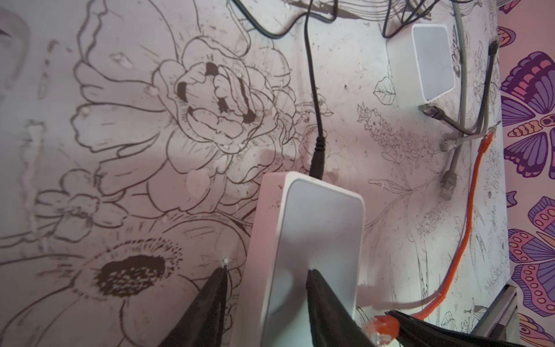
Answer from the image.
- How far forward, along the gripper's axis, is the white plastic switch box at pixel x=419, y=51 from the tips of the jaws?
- Around 144 millimetres forward.
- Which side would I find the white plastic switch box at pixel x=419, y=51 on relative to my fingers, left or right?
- Easy: right.
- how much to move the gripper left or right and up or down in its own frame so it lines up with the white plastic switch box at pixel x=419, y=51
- You'd move 145 millimetres right and 98 millimetres up.
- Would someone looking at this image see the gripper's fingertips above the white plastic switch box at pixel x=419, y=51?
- No.
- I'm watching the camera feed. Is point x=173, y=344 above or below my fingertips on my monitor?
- In the frame, point x=173, y=344 is below the fingertips.
